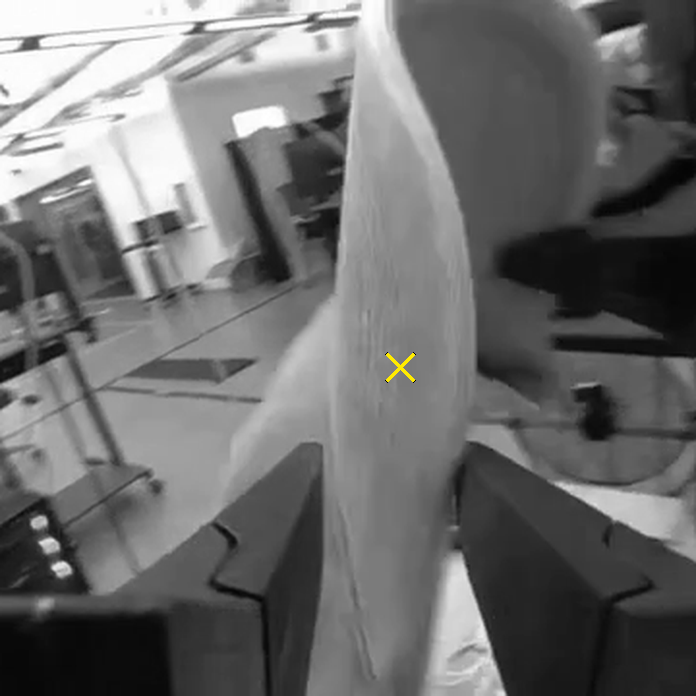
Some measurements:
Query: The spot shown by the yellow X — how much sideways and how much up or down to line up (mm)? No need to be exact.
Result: 2 millimeters to the right, then 17 millimeters up
